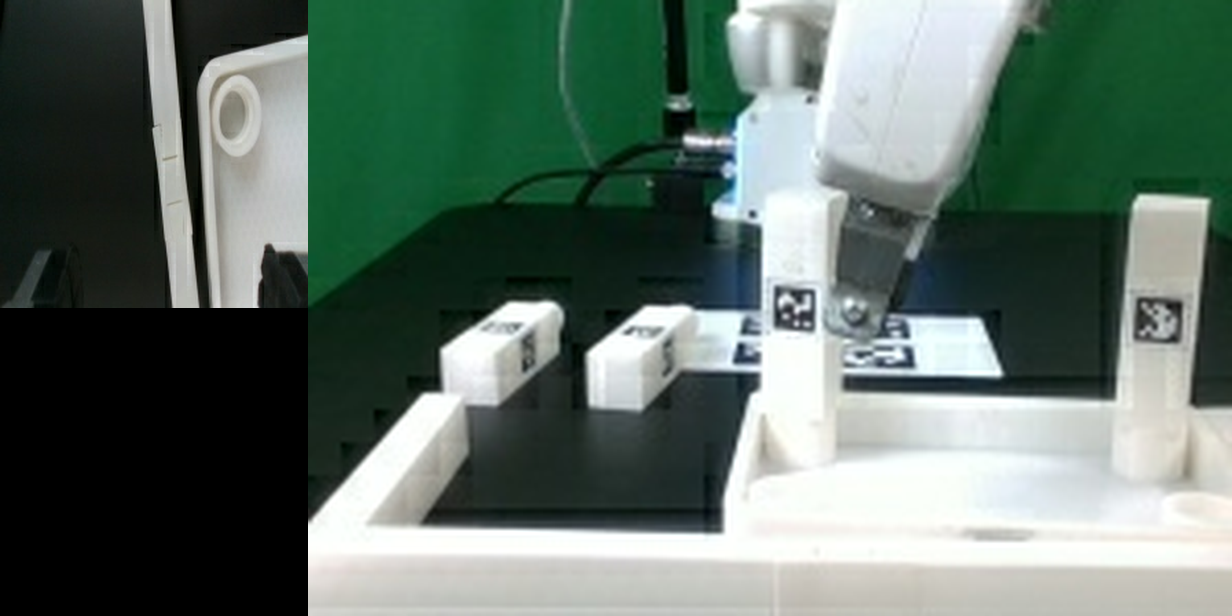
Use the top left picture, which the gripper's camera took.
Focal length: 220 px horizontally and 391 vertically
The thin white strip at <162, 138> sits 6.6in from the camera.
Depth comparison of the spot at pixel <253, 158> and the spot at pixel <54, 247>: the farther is the spot at pixel <54, 247>.
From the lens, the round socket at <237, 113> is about 7.2in away.
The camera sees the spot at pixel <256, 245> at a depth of 7.4in.
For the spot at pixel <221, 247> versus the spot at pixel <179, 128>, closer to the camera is the spot at pixel <179, 128>.
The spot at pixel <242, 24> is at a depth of 7.2in.
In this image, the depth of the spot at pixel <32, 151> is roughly 8.3in.
